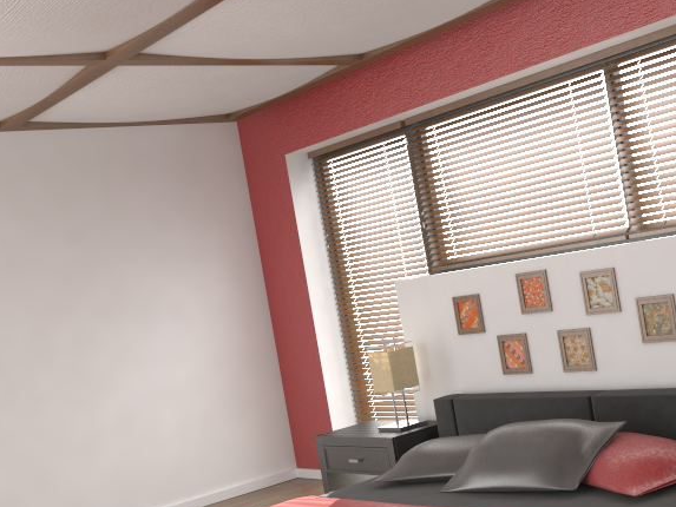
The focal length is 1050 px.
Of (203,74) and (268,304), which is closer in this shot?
(203,74)

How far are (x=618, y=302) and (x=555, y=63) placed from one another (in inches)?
47.6

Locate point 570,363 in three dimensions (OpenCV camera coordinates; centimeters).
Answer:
(109, 52, 482)

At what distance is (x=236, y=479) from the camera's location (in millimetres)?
6787

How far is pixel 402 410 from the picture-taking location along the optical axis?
6318mm

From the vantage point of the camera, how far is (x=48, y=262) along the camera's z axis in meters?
6.27

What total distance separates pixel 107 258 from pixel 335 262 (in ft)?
4.58

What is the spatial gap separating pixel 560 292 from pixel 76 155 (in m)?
3.17

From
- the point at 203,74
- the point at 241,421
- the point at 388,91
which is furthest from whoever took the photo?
the point at 241,421

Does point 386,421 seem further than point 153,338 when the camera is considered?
No

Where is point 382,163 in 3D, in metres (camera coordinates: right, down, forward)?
(0.27, -0.53, 6.23)

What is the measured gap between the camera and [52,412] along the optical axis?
6.17 meters

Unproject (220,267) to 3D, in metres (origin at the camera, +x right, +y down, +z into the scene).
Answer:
(-0.76, 0.09, 6.91)

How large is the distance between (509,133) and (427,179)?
749mm

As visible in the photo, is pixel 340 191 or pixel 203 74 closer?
pixel 203 74

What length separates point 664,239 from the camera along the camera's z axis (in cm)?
431

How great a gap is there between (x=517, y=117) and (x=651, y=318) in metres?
1.38

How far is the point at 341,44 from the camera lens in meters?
4.92

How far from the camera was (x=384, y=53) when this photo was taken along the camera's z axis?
5403mm

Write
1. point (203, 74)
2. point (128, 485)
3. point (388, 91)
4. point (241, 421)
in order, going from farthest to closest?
point (241, 421), point (128, 485), point (388, 91), point (203, 74)

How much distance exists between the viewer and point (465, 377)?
5.42 meters

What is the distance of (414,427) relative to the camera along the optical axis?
18.0ft

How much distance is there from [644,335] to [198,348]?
321cm
